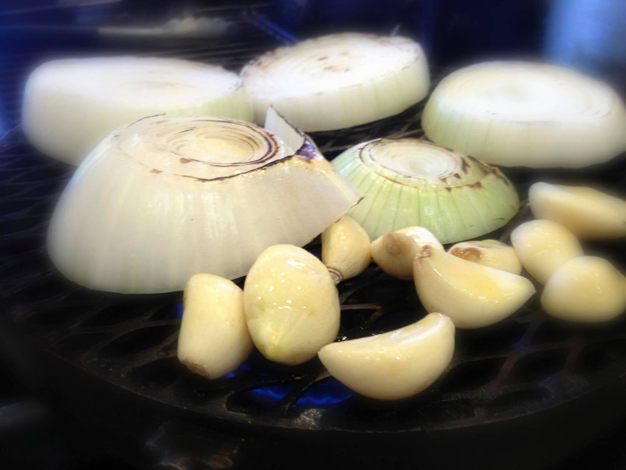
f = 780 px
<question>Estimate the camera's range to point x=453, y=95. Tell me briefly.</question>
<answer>Looks like 0.323 m.</answer>
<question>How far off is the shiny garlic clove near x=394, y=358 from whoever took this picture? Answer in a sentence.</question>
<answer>I'd estimate 0.193 m.</answer>
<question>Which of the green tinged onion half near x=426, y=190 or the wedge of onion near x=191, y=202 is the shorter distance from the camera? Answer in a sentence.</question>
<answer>The wedge of onion is nearer.</answer>
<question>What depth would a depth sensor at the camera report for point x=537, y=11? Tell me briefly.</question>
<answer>About 0.365 m from the camera.</answer>
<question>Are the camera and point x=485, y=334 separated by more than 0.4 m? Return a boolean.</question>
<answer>False</answer>
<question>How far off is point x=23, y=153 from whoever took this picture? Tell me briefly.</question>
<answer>About 0.321 m from the camera.</answer>
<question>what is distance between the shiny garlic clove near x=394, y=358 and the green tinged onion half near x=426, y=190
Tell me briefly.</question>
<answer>Roughly 0.085 m in a straight line.</answer>
